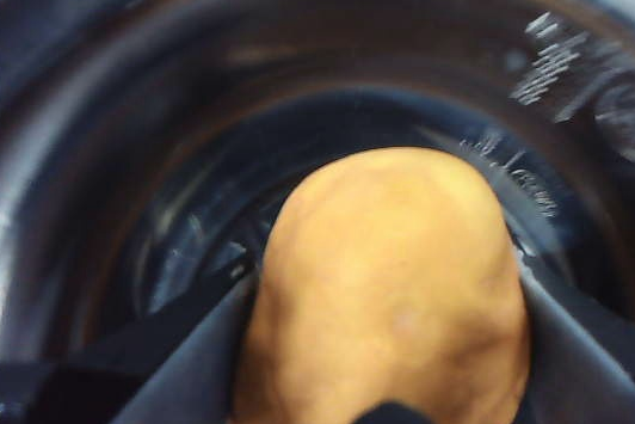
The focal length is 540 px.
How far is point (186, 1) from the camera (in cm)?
15.1
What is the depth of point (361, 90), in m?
0.169
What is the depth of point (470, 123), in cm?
16.8
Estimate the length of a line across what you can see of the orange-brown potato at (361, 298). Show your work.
Physical size ≈ 5.4 cm
Edge pixels: (257, 298), (522, 298)
Size in the image = 522 - 257 = 265 px
